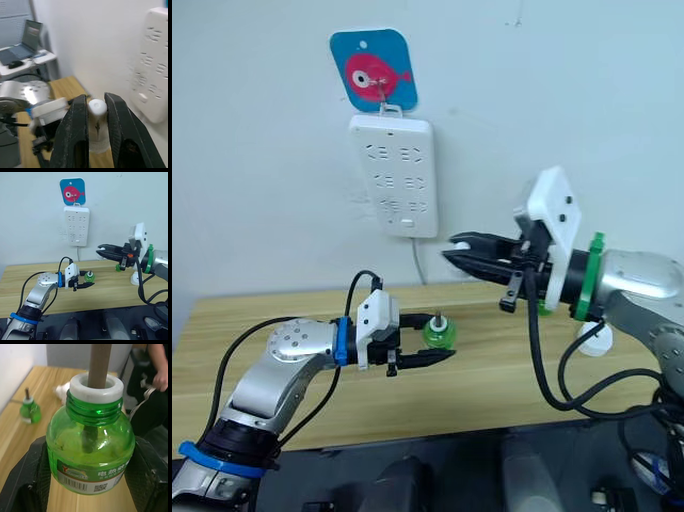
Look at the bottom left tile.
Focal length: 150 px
* **dist the surface at [112, 420] to the surface at [98, 477]:** 0.026 m
* **lens-to-green liquid bottle located at [91, 445] distance:** 0.065 m
* **farther object (the surface at [112, 420] | the surface at [13, 459]):** the surface at [13, 459]
